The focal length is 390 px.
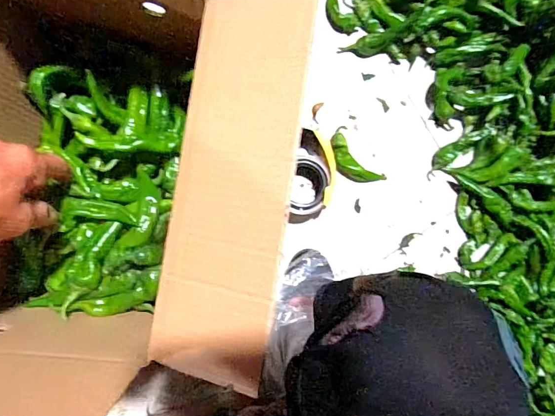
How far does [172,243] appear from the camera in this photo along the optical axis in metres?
0.30

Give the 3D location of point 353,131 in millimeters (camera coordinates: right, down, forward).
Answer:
(126, -126, 642)

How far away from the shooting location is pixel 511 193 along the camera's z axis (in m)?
0.62

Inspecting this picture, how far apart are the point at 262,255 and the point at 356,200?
39.3 centimetres

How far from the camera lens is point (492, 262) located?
64.4 centimetres

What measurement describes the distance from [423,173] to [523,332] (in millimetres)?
322

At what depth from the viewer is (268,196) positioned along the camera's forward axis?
0.27 m

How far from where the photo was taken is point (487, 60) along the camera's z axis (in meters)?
0.66

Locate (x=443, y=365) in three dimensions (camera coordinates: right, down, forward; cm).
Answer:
(10.5, 10.0, 24.4)

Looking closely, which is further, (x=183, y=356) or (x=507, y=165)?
(x=507, y=165)

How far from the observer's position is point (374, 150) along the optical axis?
0.65 metres

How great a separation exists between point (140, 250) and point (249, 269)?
14.8cm

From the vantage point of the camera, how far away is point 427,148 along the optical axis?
0.65 m

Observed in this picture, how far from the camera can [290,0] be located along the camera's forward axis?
0.927 ft

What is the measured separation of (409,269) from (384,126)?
242 mm

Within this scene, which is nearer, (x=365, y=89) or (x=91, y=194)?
(x=91, y=194)

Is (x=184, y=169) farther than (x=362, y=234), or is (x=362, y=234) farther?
(x=362, y=234)

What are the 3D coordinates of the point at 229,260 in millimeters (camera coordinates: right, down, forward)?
(-34, 37, 281)

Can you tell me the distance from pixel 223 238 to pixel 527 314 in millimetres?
598

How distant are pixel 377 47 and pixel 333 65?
0.245 ft

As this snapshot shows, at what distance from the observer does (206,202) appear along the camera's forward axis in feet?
0.96

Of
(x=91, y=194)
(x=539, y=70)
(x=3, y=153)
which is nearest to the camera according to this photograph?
(x=3, y=153)

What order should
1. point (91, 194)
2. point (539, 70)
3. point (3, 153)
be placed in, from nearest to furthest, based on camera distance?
point (3, 153) → point (91, 194) → point (539, 70)
